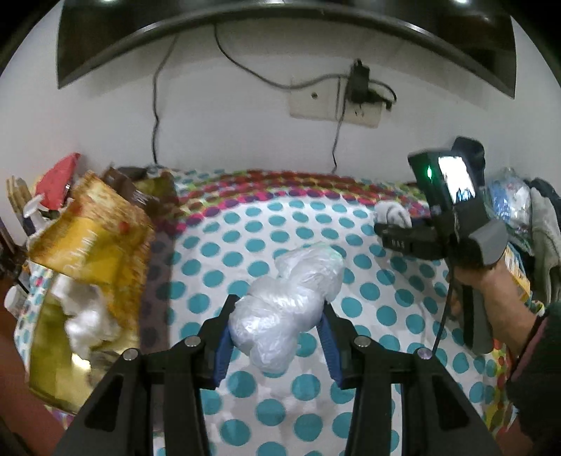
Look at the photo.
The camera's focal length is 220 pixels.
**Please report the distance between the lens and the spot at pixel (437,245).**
approx. 15.7 centimetres

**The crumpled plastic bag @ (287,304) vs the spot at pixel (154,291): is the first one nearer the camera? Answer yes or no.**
yes

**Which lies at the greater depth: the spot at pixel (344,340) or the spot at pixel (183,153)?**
the spot at pixel (183,153)

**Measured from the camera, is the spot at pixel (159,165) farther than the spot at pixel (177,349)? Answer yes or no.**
yes

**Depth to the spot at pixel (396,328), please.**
approx. 18.4 centimetres

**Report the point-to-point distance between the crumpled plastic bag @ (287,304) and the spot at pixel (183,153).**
approx. 43.9 centimetres

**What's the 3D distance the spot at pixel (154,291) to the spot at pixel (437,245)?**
approx. 29.4 centimetres

